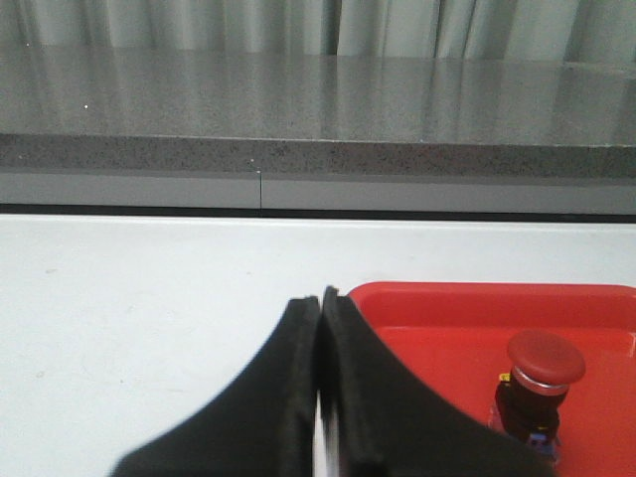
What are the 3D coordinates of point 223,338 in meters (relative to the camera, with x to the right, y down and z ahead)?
(-0.074, 0.094, 0.378)

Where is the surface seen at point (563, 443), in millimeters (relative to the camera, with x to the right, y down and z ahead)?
(148, 138, 297)

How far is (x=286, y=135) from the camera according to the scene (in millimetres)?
529

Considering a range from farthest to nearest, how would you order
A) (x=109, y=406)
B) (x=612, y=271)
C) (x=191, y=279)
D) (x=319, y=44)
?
(x=319, y=44)
(x=612, y=271)
(x=191, y=279)
(x=109, y=406)

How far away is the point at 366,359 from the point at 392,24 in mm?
1106

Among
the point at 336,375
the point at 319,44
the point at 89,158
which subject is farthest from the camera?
the point at 319,44

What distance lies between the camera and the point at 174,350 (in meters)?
0.36

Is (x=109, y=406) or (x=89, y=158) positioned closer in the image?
(x=109, y=406)

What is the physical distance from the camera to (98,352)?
14.18 inches

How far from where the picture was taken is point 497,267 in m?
0.48

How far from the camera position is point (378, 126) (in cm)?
57.0

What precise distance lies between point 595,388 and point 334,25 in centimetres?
94.0

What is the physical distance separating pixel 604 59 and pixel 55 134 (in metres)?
1.18

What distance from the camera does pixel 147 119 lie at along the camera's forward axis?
571 millimetres

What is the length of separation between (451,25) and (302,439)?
3.728 feet

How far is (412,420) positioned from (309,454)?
20 millimetres

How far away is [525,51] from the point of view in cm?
114.5

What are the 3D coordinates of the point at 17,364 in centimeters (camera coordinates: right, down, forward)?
(-21.3, 10.4, 34.7)

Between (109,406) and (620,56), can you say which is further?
(620,56)

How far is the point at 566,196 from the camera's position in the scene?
56.2 centimetres

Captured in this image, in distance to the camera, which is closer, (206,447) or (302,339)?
(206,447)

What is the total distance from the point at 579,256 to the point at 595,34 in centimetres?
87.9

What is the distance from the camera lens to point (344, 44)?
1089 millimetres
